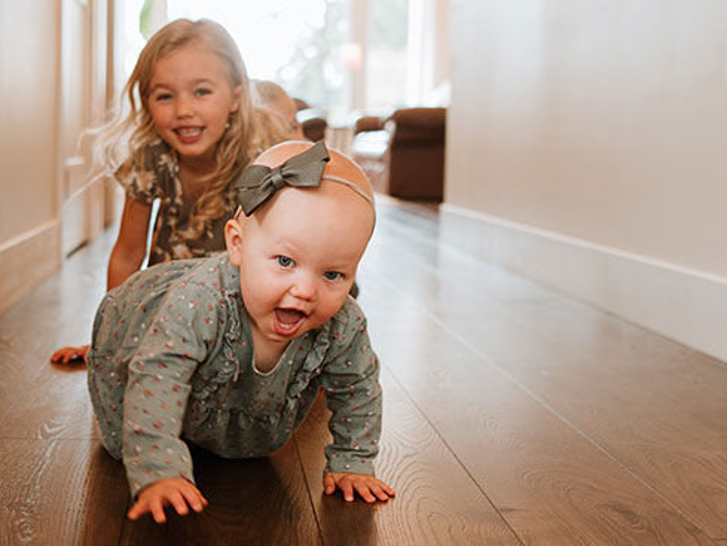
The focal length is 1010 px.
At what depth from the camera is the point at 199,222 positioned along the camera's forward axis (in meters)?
1.87

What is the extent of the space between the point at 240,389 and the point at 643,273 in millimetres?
1518

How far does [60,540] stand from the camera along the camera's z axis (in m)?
1.02

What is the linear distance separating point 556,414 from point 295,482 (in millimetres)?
554

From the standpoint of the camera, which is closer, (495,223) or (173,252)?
(173,252)

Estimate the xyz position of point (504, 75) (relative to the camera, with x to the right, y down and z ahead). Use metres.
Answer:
(0.53, -0.74, 3.75)

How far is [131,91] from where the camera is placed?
1.83 metres

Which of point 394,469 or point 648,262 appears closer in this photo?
point 394,469

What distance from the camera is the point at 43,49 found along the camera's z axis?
9.52 feet

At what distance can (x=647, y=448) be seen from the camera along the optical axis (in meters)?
1.46

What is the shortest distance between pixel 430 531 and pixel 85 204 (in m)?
3.02

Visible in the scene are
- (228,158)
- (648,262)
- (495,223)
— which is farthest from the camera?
(495,223)

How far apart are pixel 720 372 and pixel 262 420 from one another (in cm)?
110

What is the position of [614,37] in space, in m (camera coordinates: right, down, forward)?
(0.69, -0.64, 2.74)

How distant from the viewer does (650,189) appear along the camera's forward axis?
8.21 feet

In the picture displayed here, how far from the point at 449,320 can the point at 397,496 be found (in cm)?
129

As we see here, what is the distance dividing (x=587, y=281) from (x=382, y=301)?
0.61 m

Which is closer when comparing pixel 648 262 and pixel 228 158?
pixel 228 158

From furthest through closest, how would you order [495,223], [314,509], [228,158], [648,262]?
[495,223], [648,262], [228,158], [314,509]

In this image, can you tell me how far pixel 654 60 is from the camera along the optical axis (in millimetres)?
2481

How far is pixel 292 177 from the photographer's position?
106cm

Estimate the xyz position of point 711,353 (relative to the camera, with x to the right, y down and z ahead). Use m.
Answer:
(0.74, 0.17, 2.15)

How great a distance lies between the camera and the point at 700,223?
7.36ft
